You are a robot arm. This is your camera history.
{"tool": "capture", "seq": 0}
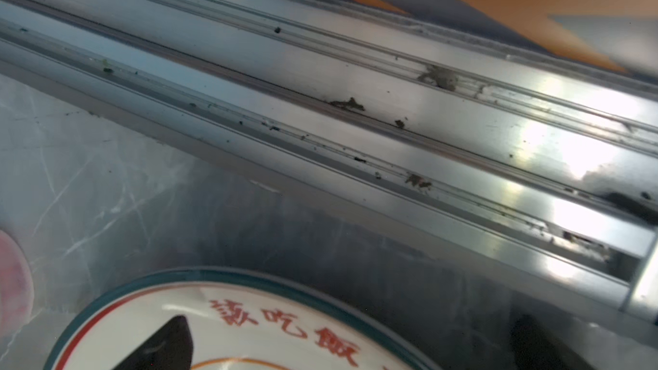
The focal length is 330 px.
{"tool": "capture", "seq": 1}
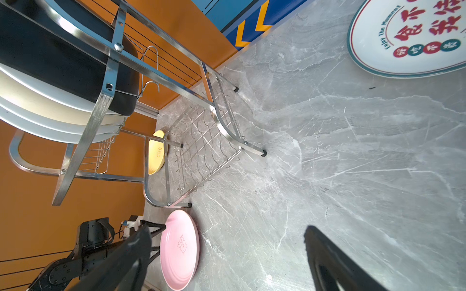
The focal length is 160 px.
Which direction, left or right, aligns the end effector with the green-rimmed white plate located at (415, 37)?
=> right
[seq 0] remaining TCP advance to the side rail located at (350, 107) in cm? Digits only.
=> 6
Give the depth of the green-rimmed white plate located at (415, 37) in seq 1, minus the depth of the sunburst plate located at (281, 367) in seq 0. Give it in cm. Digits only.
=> 16
